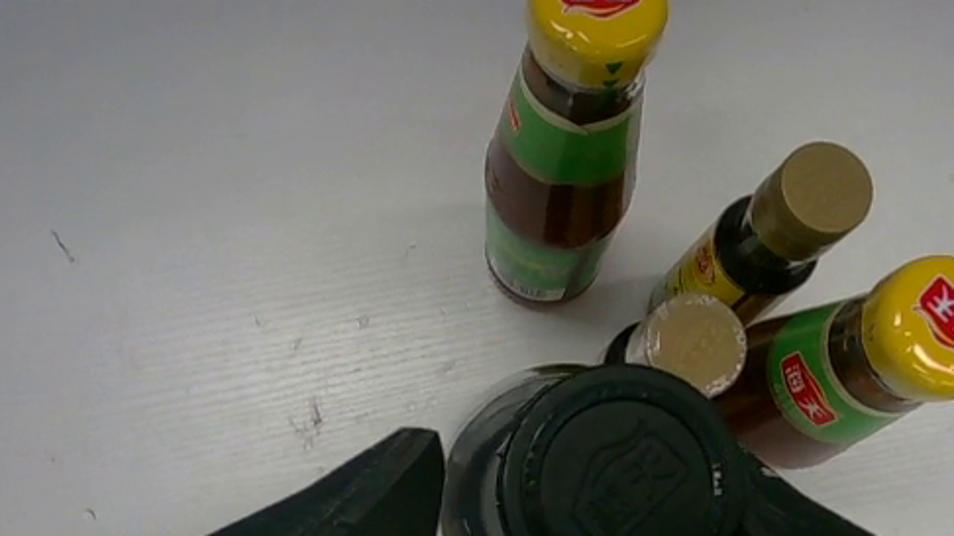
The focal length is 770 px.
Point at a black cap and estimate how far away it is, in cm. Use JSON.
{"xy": [621, 483], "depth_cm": 9.7}
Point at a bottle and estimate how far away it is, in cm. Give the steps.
Pixel: (560, 171)
Edges: (504, 109), (637, 135)
Size in pixels = √((637 - 504)² + (135 - 109)²) = 136 px
Actual size ≈ 3.8 cm
Depth = focal length · actual size / size in pixels = 770 · 3.8 / 136 = 21.5 cm
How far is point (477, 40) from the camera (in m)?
0.37
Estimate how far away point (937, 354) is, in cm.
16.7
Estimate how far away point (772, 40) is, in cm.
39.5
